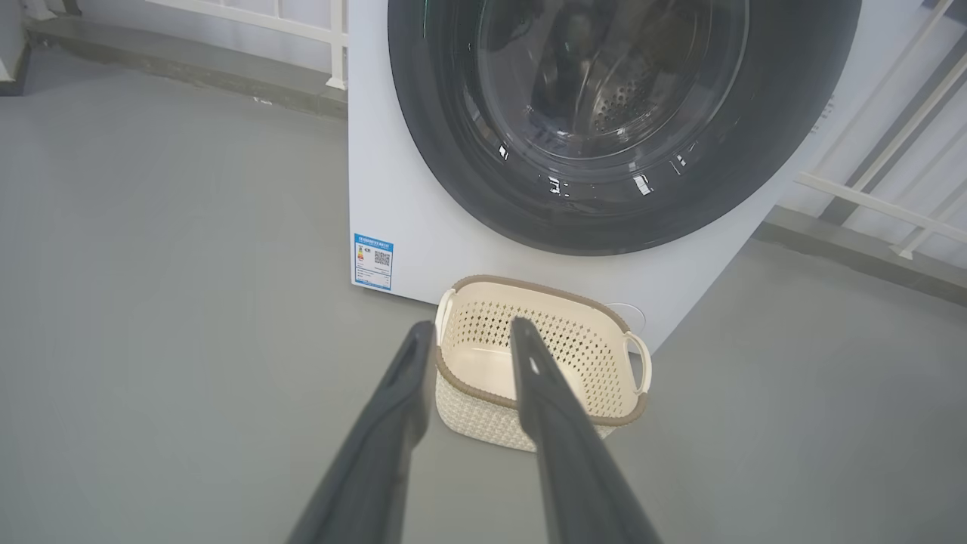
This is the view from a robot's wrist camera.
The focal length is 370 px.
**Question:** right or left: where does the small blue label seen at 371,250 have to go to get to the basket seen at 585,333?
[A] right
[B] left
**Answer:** A

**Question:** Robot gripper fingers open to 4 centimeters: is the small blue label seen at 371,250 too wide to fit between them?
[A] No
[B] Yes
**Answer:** B

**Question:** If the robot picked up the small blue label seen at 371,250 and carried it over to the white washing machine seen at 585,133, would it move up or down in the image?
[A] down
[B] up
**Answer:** B

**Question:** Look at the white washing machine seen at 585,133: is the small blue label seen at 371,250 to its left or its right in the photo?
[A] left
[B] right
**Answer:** A

